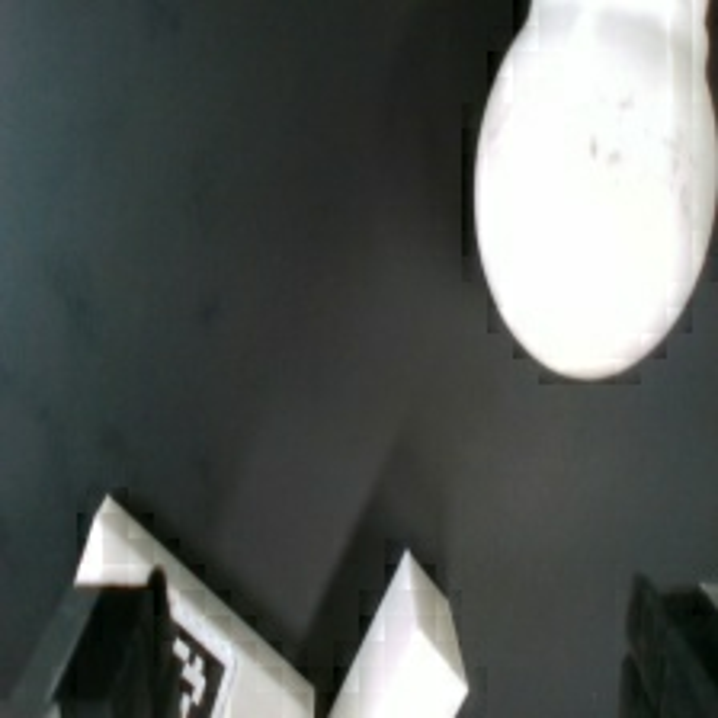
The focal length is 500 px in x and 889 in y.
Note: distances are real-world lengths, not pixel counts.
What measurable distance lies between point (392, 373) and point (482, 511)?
4.5 centimetres

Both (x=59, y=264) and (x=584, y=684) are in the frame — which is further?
(x=584, y=684)

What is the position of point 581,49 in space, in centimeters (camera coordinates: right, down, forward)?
(5.0, -4.0, 11.8)

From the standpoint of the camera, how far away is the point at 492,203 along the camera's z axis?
0.438 ft

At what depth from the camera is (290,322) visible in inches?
6.88

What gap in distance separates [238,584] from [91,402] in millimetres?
63

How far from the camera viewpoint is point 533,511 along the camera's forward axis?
0.189 metres

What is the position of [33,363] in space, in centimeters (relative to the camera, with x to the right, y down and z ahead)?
(-11.2, 0.2, 17.2)

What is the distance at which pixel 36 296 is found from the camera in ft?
0.555

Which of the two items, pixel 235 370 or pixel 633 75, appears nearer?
pixel 633 75

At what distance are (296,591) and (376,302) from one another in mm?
68

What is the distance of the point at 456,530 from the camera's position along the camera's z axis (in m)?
0.189

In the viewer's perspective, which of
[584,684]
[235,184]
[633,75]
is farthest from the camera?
[584,684]

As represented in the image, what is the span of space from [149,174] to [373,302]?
7.7 centimetres

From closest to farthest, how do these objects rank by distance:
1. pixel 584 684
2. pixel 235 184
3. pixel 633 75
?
pixel 633 75, pixel 235 184, pixel 584 684

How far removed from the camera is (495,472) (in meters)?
0.186

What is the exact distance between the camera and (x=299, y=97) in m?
0.164

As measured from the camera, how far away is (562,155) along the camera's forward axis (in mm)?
116

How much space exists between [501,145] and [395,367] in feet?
0.210

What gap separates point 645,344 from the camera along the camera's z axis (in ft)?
0.421

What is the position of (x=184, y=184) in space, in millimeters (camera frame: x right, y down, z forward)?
(-59, -31, 166)

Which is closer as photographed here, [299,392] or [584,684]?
[299,392]

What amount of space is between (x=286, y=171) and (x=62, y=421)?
0.092 meters
